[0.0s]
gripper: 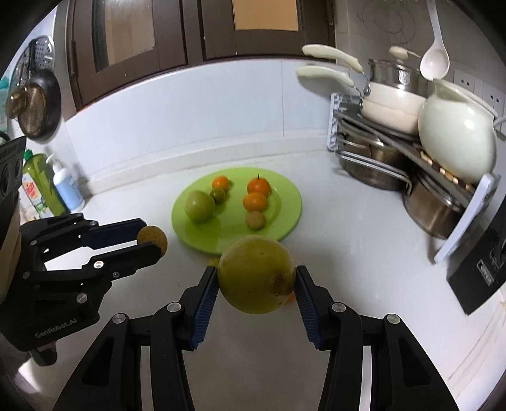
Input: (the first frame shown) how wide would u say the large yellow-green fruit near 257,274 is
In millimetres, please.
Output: roughly 44 millimetres
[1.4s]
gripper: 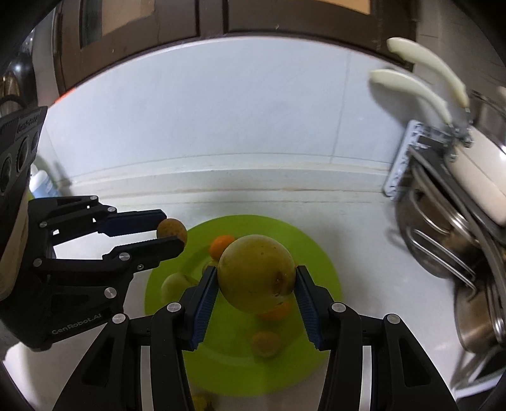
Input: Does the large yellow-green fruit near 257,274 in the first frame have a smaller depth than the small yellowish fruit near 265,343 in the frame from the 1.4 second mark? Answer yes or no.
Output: yes
